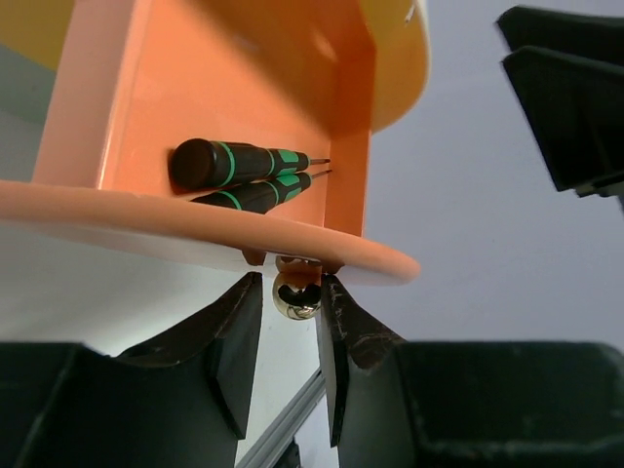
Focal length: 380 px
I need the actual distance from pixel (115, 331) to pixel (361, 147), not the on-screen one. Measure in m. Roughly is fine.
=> ~0.24 m
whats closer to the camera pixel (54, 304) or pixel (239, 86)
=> pixel (239, 86)
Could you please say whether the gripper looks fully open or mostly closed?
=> Mostly closed, around the knob
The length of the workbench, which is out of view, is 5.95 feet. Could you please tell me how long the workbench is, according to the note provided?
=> According to the note, the workbench is 5.95 feet long.
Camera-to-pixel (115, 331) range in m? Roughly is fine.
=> ~0.31 m
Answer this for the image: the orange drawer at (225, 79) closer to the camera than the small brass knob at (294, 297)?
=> no
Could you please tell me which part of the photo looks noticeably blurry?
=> The dark object at the upper right looks noticeably blurry.
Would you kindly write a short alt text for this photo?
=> A robot gripper at the shiny knob of an orange drawer holding two black and green screwdrivers.
